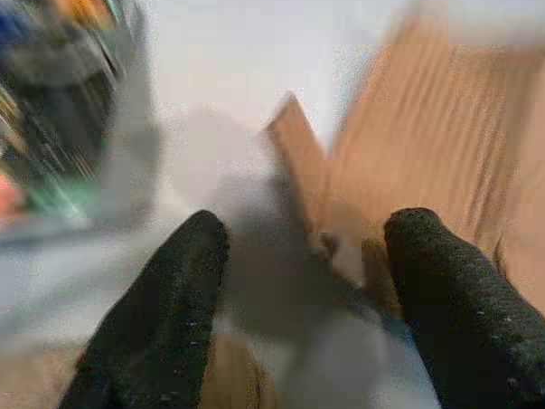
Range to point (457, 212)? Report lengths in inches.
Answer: 5 in
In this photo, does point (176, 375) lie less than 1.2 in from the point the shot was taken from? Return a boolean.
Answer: false
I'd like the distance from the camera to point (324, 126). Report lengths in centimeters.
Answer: 14 cm
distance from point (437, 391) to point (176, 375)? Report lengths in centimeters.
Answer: 5 cm
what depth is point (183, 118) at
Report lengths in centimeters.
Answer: 14 cm
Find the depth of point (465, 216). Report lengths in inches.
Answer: 5 in
